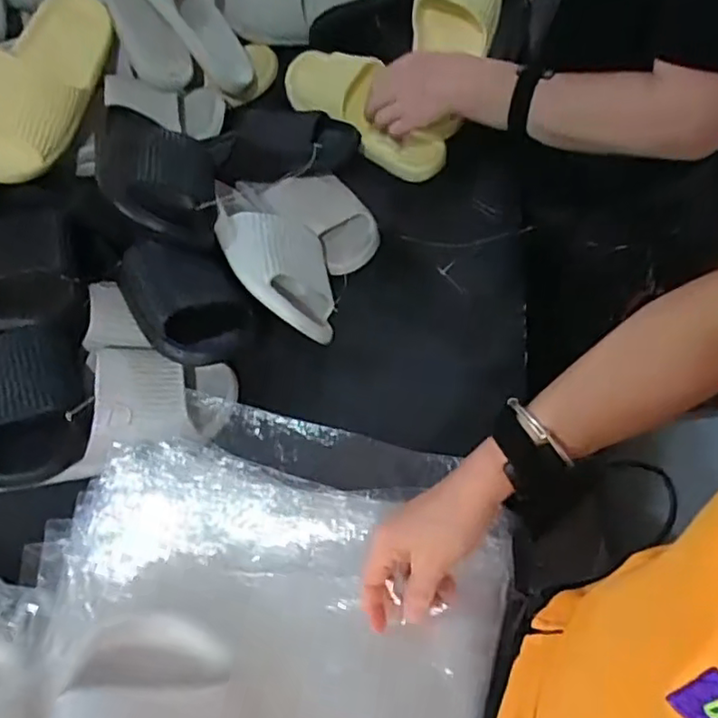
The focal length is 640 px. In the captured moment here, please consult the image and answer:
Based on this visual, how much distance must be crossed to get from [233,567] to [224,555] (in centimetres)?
1.1

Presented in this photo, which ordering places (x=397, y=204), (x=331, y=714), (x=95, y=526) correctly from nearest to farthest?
(x=331, y=714) < (x=95, y=526) < (x=397, y=204)

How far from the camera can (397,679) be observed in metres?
0.439

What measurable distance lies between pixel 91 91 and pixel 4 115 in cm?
10.6

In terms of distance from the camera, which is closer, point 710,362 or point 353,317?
point 710,362

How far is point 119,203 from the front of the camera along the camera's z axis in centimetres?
62.1

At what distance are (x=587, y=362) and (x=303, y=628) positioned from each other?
0.272 meters

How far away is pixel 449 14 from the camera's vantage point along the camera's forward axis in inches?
34.37

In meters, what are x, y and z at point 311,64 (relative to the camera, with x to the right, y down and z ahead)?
(-0.065, -0.402, 0.890)

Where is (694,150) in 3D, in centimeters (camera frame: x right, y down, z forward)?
(31.3, -19.4, 60.5)

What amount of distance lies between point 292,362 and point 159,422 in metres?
0.142

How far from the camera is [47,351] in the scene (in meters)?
0.577

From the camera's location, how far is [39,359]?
56.8 centimetres

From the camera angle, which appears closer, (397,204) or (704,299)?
(704,299)

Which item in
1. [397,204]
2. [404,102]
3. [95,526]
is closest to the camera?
[95,526]

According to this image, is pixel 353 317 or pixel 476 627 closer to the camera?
pixel 476 627

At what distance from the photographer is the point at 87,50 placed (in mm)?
828

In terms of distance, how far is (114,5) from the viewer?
0.857 m

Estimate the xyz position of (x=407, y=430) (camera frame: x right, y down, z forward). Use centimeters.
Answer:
(5.0, 7.4, 64.8)

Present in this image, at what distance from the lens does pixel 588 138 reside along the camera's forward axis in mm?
637

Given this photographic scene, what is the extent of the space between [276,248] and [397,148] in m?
0.277

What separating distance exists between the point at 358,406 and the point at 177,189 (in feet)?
0.950

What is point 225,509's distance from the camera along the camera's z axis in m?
0.504
